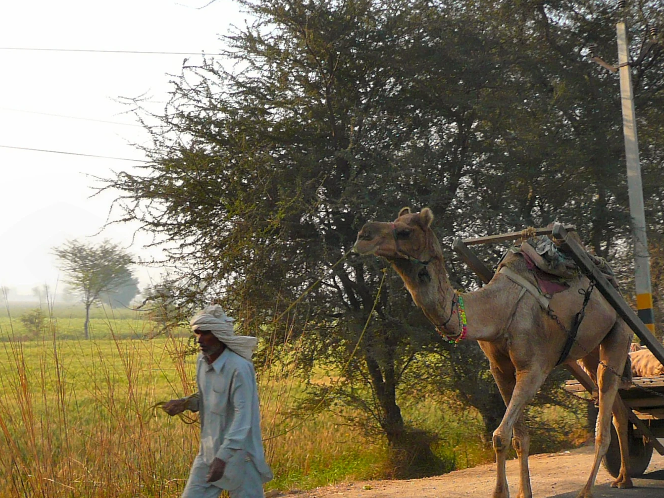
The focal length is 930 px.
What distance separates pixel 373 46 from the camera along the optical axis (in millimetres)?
15408

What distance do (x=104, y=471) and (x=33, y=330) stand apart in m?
1.99

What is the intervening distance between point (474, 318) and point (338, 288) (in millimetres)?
7971

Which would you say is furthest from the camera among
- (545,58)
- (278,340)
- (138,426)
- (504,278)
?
(545,58)

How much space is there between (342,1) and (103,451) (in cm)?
893

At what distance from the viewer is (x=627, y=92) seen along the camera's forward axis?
15.9 metres

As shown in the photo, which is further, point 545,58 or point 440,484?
point 545,58

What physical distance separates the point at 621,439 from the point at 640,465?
2.91 ft

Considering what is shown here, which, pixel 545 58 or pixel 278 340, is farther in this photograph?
pixel 545 58

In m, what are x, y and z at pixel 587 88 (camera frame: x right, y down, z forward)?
(4.90, -3.08, 17.81)

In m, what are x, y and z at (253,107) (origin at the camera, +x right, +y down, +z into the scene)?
(-1.24, -2.24, 15.17)

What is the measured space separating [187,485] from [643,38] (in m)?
15.5

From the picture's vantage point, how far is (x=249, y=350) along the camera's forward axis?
6389 mm

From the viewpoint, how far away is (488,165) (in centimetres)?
1579

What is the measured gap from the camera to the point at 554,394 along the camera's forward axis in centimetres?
1573

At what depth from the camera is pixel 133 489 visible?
955cm

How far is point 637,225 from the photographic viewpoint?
15.1 meters

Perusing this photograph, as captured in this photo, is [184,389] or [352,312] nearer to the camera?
[184,389]

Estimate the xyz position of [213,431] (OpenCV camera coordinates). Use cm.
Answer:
(-78, 121, 620)

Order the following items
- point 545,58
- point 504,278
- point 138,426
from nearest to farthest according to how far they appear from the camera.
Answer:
1. point 504,278
2. point 138,426
3. point 545,58

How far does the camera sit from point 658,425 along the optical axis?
31.6ft

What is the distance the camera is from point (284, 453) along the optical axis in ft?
42.7

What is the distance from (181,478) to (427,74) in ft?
28.0
